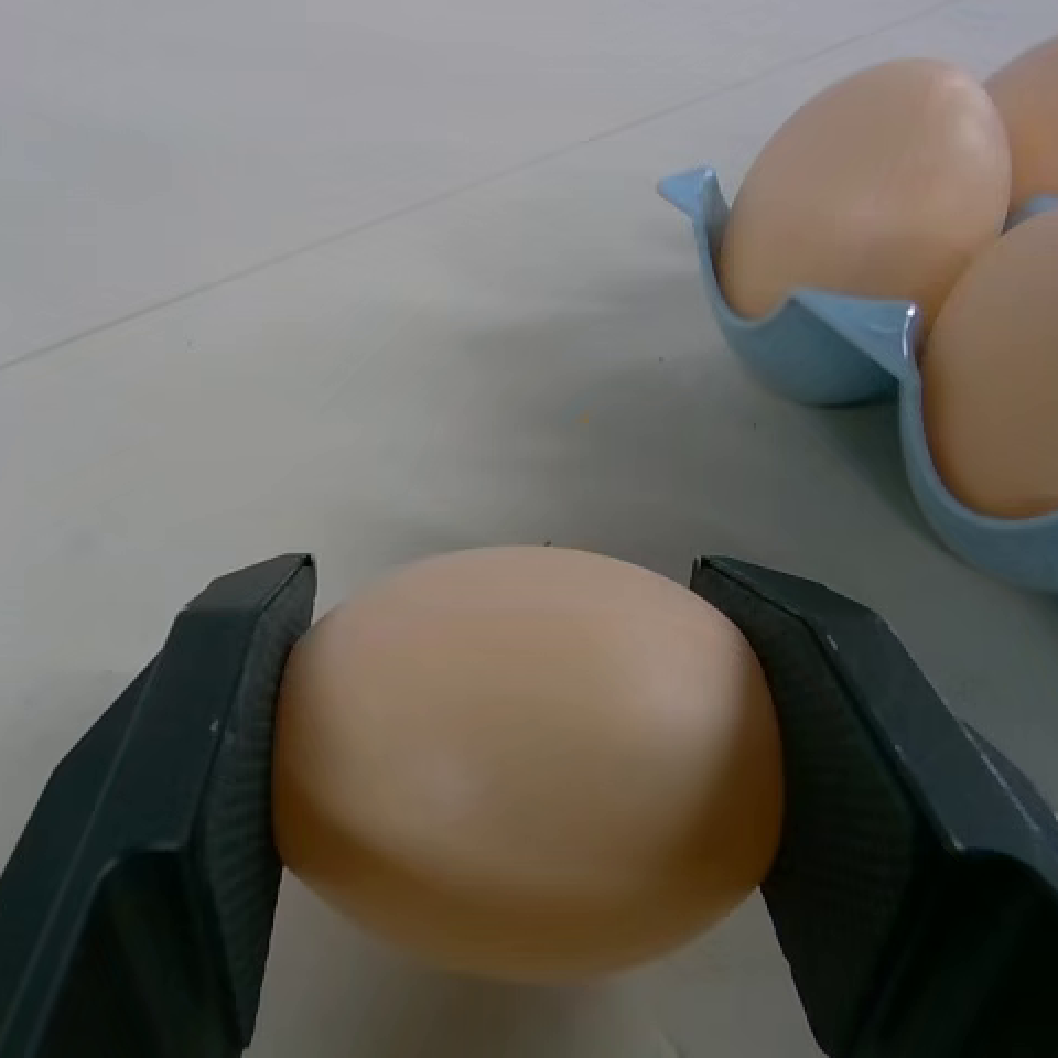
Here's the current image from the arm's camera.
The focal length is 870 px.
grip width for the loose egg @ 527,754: 4.4 cm
